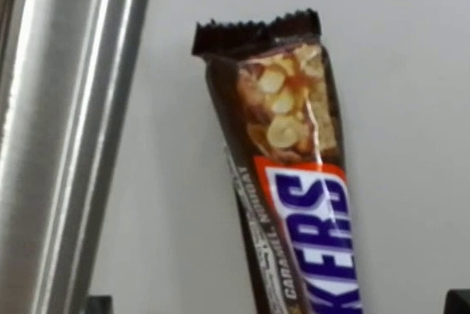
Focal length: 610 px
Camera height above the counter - 0.175 m
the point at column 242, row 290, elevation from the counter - 0.000 m
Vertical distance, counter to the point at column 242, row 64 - 0.021 m
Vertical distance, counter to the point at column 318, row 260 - 0.032 m
